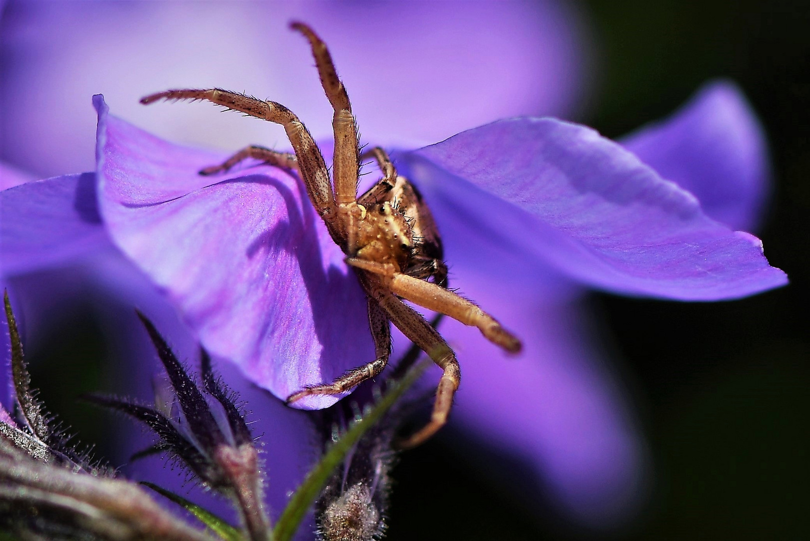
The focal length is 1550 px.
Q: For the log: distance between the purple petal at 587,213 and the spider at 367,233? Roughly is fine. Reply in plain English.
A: 1 cm
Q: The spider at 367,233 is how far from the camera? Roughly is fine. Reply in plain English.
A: About 5 cm from the camera.
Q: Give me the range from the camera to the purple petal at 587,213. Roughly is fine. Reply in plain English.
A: The depth is 5 cm.
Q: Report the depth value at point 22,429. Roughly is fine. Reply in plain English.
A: About 4 cm.
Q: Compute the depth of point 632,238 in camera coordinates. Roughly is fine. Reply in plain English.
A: Somewhere near 5 cm.
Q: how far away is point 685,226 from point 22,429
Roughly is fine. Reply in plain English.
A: roughly 2 cm
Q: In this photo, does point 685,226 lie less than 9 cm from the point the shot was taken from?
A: yes
